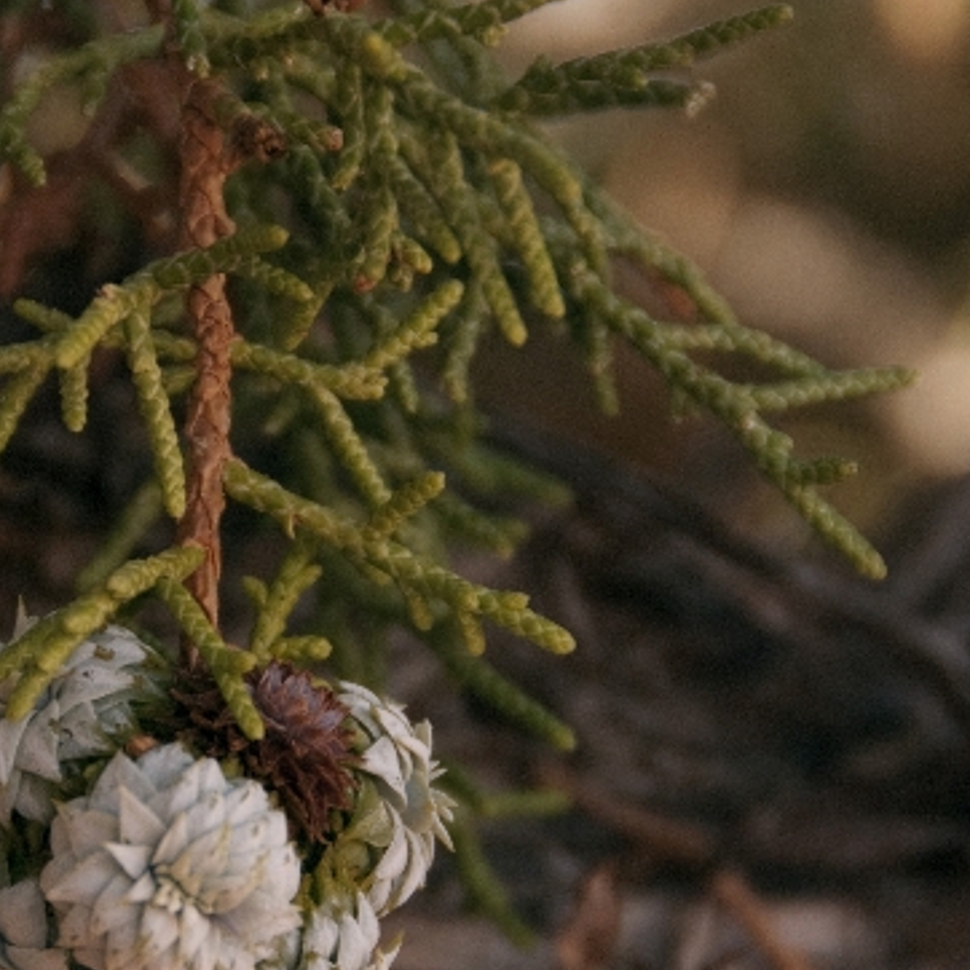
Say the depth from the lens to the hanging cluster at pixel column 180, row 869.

about 0.070 m

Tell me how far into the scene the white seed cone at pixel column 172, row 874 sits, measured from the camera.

about 0.070 m

